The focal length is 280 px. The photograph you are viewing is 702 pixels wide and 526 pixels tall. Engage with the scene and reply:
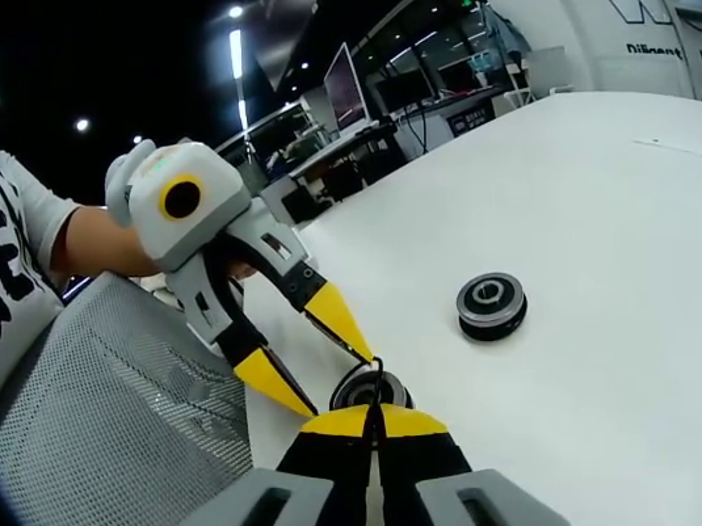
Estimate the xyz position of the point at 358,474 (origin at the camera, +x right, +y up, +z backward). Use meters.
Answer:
(0.001, -0.054, -0.057)

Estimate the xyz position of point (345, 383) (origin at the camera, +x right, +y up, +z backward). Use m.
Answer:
(-0.004, -0.068, -0.146)

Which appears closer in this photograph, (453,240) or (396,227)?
(453,240)

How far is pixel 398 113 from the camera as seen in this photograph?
2.245 meters

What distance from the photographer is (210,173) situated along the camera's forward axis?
0.457 feet

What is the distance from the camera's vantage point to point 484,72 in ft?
6.019

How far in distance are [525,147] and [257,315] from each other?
0.474 m

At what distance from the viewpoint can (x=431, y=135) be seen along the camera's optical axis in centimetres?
191.2

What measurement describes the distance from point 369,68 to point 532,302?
16.337 feet

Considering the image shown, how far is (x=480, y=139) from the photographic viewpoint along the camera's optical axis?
0.506 m

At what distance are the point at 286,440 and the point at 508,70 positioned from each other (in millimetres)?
2588

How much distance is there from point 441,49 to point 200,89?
3.342m

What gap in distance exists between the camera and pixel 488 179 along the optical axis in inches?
12.74

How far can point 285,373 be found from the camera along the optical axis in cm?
13.9

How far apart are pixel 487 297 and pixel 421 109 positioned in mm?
2399

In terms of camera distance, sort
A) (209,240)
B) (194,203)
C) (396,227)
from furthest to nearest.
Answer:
(396,227) → (209,240) → (194,203)

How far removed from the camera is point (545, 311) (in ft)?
0.438

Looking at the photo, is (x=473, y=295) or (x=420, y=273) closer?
(x=473, y=295)

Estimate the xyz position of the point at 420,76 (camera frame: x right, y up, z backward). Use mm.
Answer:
(651, 1846, -2231)

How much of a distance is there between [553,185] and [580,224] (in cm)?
9.1

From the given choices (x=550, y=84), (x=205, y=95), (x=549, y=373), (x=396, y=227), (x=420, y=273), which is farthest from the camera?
(x=205, y=95)

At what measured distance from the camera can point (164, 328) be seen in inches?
9.10

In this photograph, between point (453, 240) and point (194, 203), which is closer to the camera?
point (194, 203)
